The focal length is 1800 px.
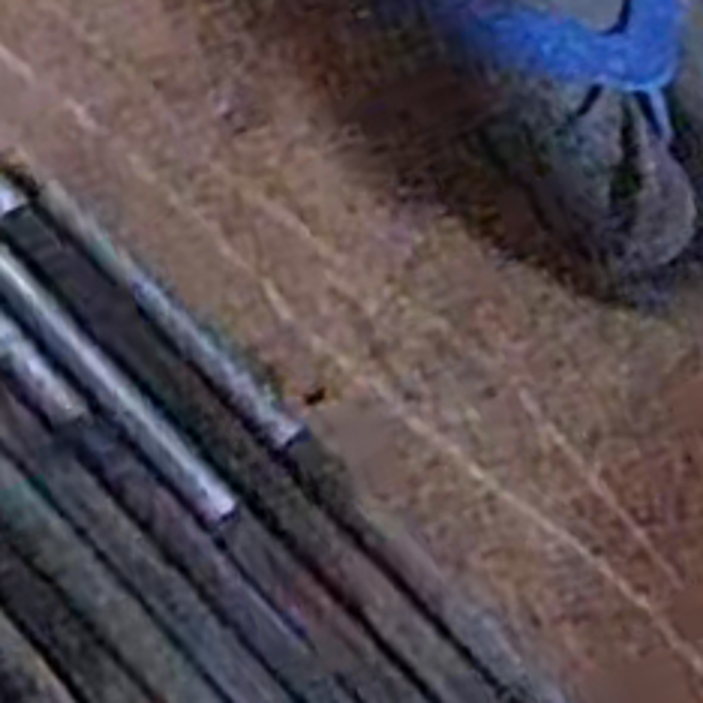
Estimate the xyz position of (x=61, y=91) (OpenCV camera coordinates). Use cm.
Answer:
(-8.3, -7.5, 51.8)

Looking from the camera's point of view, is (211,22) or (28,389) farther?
(211,22)

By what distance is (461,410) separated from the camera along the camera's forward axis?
1.562 ft

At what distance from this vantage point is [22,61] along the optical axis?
52.2 centimetres

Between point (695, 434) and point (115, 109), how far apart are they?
187mm

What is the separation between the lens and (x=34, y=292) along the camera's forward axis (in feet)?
1.569

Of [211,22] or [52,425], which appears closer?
[52,425]

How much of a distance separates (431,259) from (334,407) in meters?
0.051

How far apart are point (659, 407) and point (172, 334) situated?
0.425 feet

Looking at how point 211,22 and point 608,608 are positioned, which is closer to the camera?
point 608,608

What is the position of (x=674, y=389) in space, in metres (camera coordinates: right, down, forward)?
(0.086, 0.010, 0.479)

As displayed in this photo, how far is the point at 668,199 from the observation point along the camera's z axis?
18.41 inches

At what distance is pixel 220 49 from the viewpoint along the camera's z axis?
52.1 centimetres

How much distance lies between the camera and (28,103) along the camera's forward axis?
0.517 meters

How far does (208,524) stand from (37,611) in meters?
0.045

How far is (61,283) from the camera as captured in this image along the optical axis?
0.480 m

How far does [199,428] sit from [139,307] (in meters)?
0.038

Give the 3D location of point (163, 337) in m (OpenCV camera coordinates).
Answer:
(-0.049, -0.004, 0.474)

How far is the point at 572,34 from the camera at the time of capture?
472 millimetres

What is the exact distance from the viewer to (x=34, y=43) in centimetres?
52.5

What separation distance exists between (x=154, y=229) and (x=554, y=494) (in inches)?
5.16
